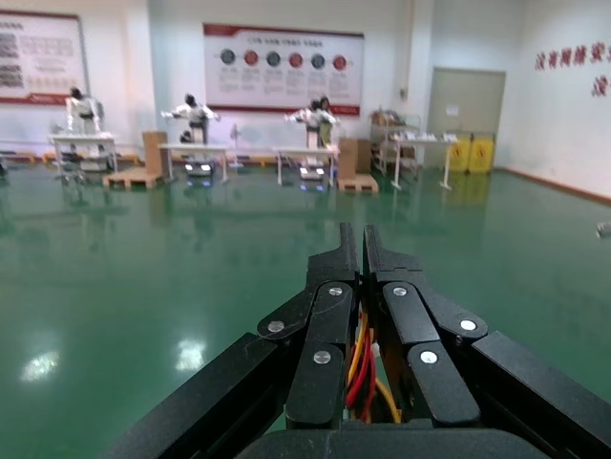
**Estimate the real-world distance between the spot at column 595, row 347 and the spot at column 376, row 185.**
Approximately 468.7 cm.

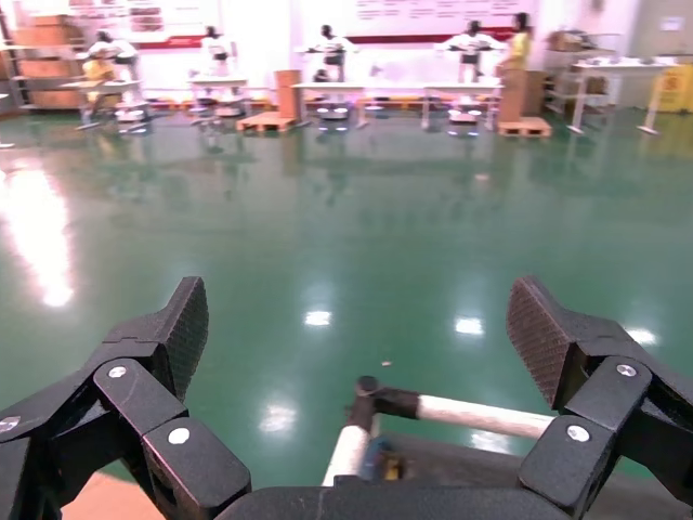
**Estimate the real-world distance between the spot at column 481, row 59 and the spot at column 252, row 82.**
Approximately 340.1 cm.

